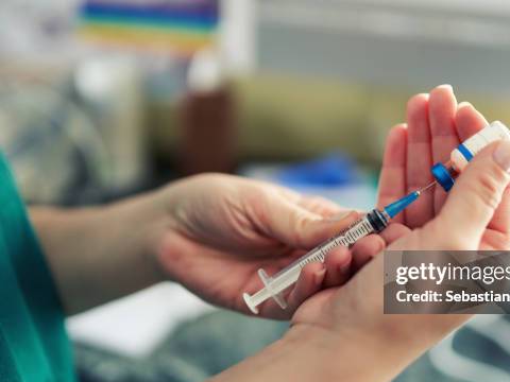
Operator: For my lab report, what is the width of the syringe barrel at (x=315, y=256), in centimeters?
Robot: The syringe barrel at (x=315, y=256): about 0.9 centimeters.
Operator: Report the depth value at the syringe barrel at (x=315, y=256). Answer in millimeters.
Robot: Its depth is about 496 millimeters.
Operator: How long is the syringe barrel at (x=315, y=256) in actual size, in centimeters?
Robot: My estimate is 9.0 centimeters.
